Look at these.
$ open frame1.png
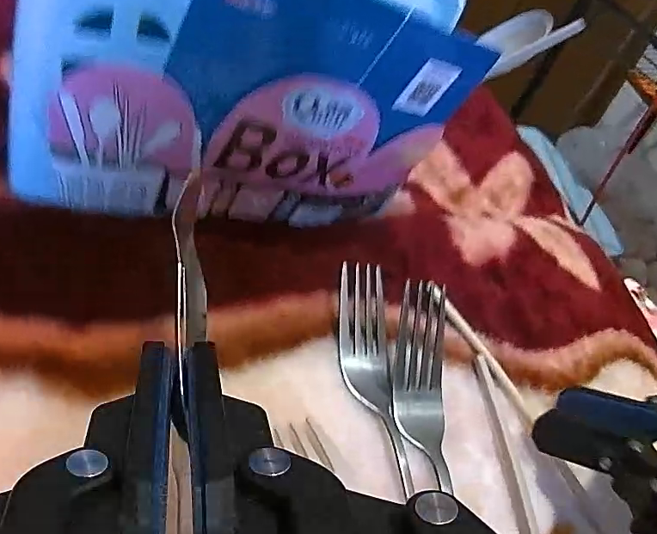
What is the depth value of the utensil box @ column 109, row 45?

140mm

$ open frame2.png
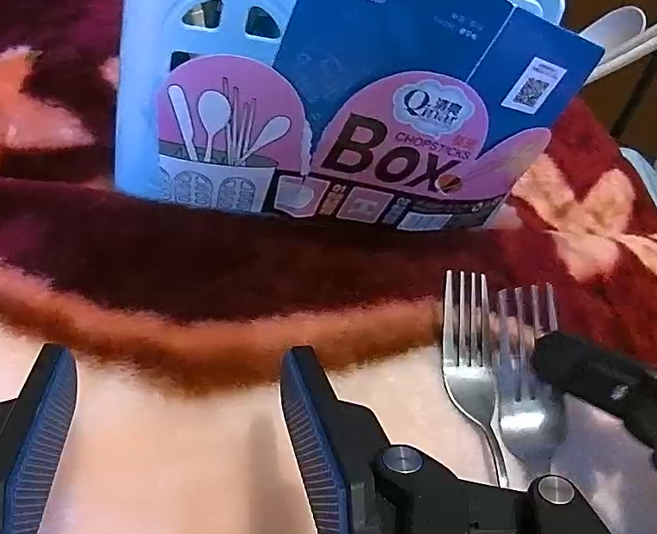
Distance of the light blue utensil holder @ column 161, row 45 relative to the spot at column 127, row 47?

13mm

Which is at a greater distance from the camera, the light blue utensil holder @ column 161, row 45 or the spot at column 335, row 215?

The spot at column 335, row 215

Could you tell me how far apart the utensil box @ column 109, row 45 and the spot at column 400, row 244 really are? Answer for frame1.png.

164mm

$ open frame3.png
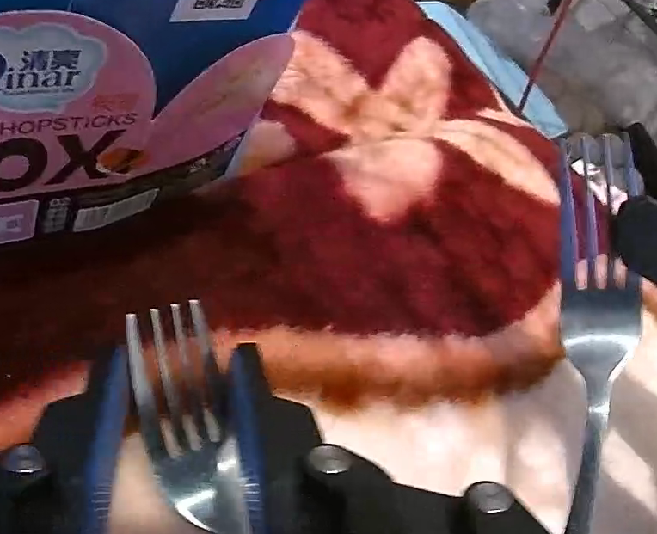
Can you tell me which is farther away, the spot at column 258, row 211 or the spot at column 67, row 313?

The spot at column 258, row 211

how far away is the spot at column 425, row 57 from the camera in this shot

296mm

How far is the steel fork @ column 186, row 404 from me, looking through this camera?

118mm

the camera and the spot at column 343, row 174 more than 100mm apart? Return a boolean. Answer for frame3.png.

True

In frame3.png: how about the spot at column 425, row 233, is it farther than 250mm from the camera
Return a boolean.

False

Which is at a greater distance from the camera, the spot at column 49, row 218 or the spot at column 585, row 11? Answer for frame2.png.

The spot at column 585, row 11

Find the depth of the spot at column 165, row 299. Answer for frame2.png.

165mm

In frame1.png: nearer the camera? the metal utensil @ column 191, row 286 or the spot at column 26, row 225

The metal utensil @ column 191, row 286

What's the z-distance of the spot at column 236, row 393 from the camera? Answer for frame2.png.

153mm

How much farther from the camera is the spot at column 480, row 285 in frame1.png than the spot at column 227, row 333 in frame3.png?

130mm

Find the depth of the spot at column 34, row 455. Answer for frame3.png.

71mm

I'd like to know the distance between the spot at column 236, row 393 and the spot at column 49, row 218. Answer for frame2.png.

91mm

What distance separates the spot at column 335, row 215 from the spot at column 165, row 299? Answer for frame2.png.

80mm

